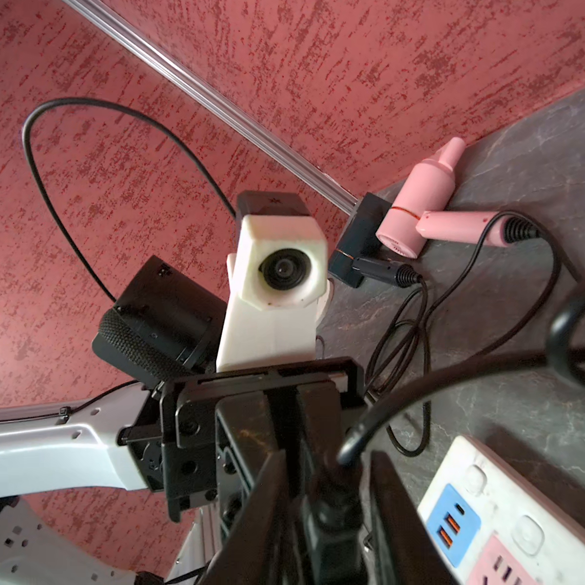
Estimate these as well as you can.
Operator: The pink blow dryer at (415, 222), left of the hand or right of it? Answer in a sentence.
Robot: Relative to the gripper, the pink blow dryer at (415, 222) is on the right.
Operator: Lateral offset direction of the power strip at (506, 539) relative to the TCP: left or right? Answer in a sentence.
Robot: In this image, the power strip at (506, 539) sits on the gripper's right.
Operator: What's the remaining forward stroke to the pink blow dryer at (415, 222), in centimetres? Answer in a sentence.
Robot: The approach depth from the fingertips to the pink blow dryer at (415, 222) is about 36.4 cm.
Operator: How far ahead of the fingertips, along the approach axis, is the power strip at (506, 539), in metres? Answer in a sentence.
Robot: Looking down the gripper's axis, the fingertips are behind the power strip at (506, 539) by 0.050 m.
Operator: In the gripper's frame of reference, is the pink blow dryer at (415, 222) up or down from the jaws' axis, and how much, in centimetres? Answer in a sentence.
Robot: In the gripper frame, the vertical correction needed to align with the pink blow dryer at (415, 222) is 3.6 cm down.
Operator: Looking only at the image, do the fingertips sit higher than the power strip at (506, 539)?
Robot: Yes.
